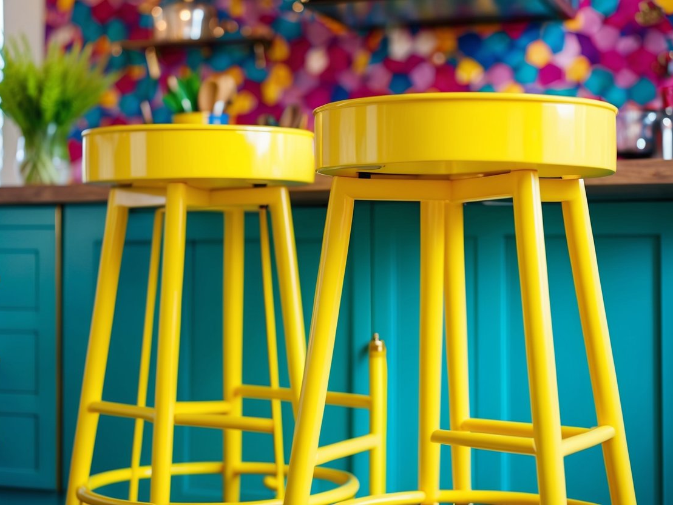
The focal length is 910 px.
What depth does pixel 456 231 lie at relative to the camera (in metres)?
1.56

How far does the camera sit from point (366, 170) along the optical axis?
1352 millimetres

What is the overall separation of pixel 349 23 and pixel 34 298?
123cm

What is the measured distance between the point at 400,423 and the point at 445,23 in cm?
128

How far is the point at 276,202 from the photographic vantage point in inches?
67.7

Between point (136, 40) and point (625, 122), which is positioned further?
point (136, 40)

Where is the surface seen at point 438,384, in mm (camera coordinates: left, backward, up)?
(-176, -1568, -228)

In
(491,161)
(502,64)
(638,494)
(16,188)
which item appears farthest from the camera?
(502,64)

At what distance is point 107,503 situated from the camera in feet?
5.40

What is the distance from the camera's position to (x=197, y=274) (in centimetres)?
218

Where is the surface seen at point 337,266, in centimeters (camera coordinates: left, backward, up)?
(0, -138, -2)

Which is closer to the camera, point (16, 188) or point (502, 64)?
point (16, 188)

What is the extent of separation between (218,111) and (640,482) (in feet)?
4.71

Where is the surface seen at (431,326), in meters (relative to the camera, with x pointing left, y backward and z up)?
(-0.16, -1.55, -0.13)

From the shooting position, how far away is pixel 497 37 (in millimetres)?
2676

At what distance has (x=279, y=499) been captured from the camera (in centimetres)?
175

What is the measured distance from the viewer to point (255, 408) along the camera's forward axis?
2.16 metres

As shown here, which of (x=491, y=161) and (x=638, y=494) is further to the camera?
(x=638, y=494)

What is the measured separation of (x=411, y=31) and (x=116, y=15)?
1062mm

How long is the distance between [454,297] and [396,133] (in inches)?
16.1

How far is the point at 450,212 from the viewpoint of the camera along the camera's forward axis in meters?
1.55

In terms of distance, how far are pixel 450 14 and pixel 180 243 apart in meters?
1.35

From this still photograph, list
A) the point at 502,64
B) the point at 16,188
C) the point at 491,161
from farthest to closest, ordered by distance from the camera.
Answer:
the point at 502,64 → the point at 16,188 → the point at 491,161
